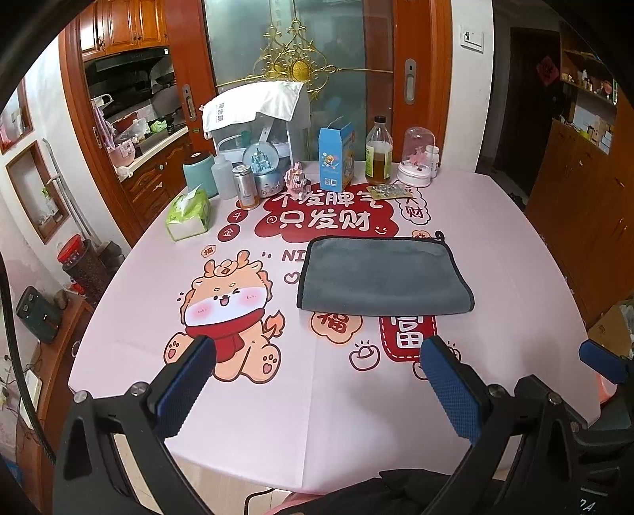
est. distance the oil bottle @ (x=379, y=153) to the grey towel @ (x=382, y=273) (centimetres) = 35.9
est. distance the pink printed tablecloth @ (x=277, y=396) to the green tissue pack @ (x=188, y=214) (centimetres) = 46.3
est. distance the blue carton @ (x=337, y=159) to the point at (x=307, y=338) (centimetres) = 43.7
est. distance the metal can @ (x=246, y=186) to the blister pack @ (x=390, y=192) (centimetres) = 37.9
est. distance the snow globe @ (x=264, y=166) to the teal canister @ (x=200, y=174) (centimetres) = 19.7
